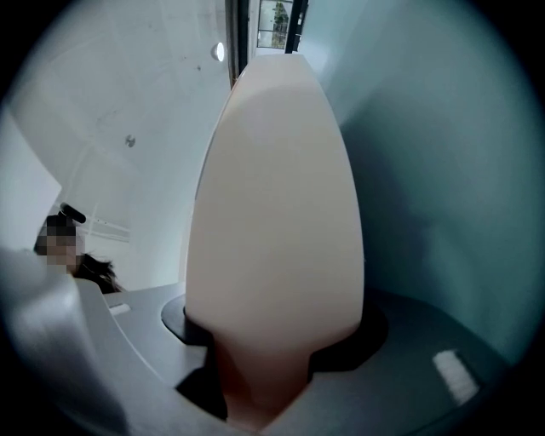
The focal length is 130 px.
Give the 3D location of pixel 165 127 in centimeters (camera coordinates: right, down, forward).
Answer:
(-230.6, -184.9, 196.0)

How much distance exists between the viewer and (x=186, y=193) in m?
2.04

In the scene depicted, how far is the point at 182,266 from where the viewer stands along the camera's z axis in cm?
174.3

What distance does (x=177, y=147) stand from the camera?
2108 mm

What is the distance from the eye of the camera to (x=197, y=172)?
219.3cm

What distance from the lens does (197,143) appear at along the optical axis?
7.533 ft

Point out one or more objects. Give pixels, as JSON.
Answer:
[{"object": "folder", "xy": [278, 212]}]

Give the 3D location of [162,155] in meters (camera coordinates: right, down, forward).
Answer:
(-2.207, -1.151, 1.958)

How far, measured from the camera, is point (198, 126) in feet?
7.79

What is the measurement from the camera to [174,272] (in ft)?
5.49

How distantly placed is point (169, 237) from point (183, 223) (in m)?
0.33

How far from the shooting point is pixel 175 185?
199.6 centimetres

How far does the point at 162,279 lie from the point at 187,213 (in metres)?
1.22
